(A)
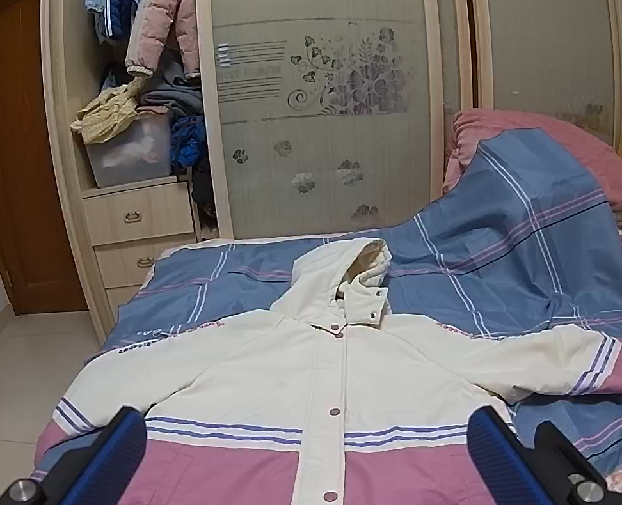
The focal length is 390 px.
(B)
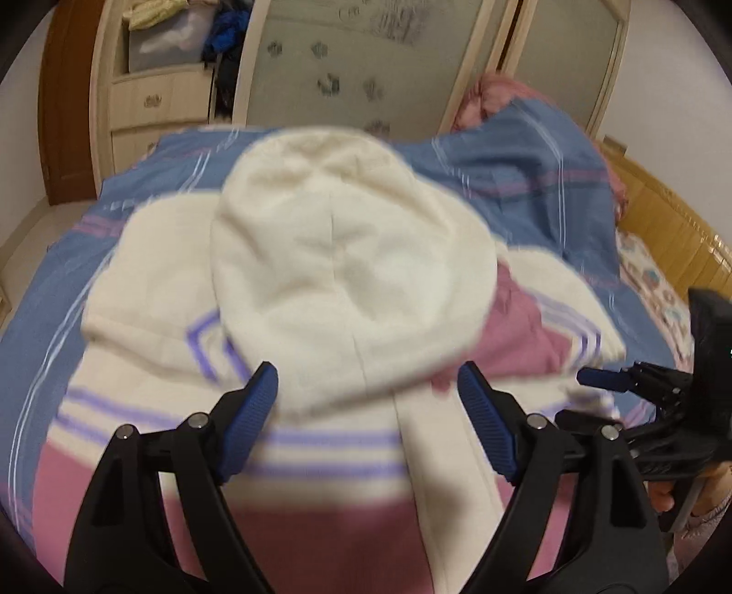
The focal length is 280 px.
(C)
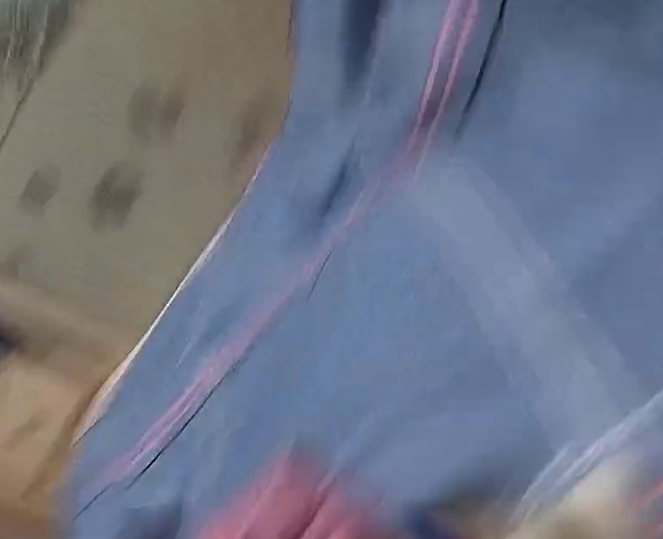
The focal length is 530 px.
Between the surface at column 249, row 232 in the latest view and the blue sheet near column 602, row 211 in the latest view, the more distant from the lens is the surface at column 249, row 232 in the latest view.
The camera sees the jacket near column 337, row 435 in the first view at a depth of 0.48 metres.
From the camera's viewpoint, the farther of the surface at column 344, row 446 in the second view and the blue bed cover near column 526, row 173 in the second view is the blue bed cover near column 526, row 173 in the second view.
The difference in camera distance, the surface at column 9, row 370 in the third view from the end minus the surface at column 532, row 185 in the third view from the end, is 0.57 metres.
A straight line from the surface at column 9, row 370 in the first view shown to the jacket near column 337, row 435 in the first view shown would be 1.84 metres long.
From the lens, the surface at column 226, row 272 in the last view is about 0.57 metres away.
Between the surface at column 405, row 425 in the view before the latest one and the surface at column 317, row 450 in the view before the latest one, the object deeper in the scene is the surface at column 405, row 425 in the view before the latest one.
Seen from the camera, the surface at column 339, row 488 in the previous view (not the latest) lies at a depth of 0.12 metres.
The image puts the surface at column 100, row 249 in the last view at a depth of 0.91 metres.
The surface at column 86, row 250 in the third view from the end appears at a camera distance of 1.39 metres.
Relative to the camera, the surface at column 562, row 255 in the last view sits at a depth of 0.27 metres.
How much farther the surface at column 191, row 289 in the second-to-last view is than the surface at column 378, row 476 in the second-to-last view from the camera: 0.05 metres.
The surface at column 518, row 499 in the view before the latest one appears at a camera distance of 0.04 metres.
